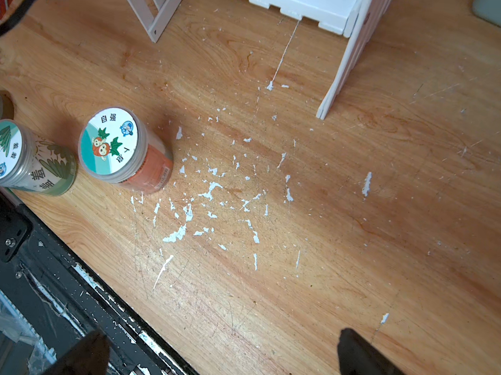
### Straight-line distance, gripper fingertips to the flower-printed lid at <110, 132>, in centimetres?
Around 25.5 cm

### Along the approach axis only, how far from the fingertips to the flower-lid seed container at <20, 161>, in centimetres?
Around 23.2 cm

### Lateral offset, tool tip to the flower-lid seed container at <20, 161>, in centimetres?
25.8 cm to the left

